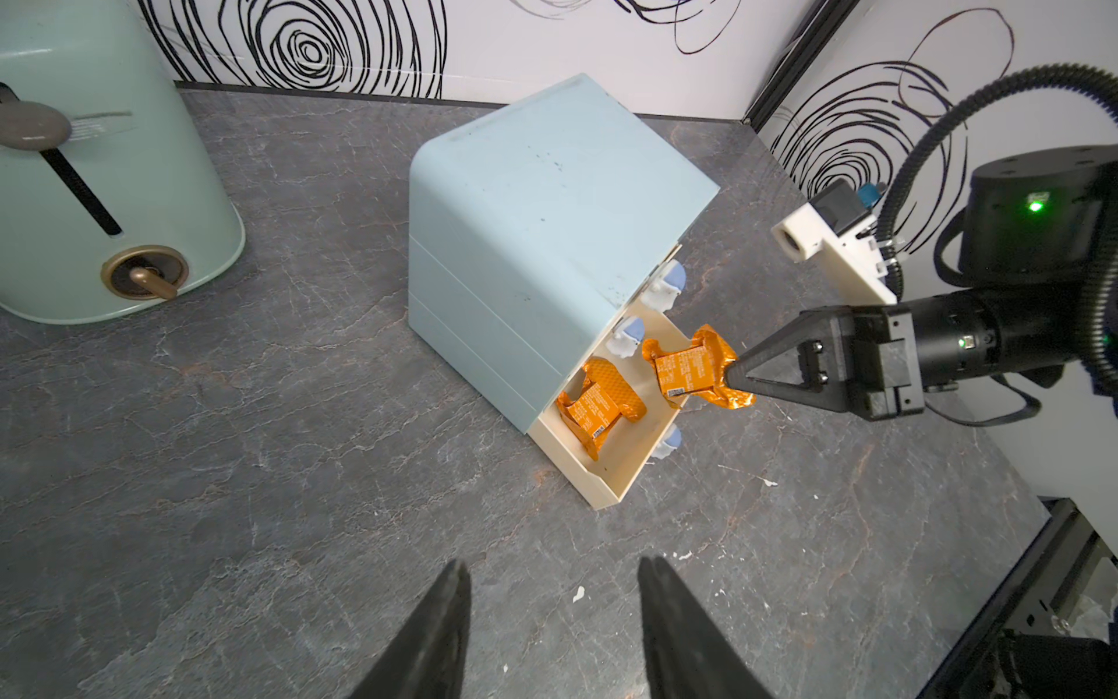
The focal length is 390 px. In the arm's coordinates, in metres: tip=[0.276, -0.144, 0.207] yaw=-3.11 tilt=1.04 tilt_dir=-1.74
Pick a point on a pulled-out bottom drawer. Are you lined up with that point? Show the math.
Pulled-out bottom drawer: pixel (634, 472)
Going straight down, the gripper lands at: (455, 593)
Gap right in the image ≈ 0.113 m
Gap up in the image ≈ 0.071 m
Image right, in the arm's axes = (cos(yaw), sin(yaw)) = (cos(-3.11), sin(-3.11)) = (-1.000, -0.032)
Image up, in the arm's axes = (-sin(yaw), cos(yaw)) = (0.032, -1.000)
Move = gap right · image right + gap up · image up = 0.113 · (-1.000, -0.032) + 0.071 · (0.032, -1.000) = (-0.111, -0.075) m
Goal = tip + move = (0.276, -0.144) + (-0.111, -0.075) = (0.165, -0.219) m
Distance to move = √((-0.111)² + (-0.075)²) = 0.134 m
Lined up (within 0.02 m)? 0.134 ≥ 0.02, so no
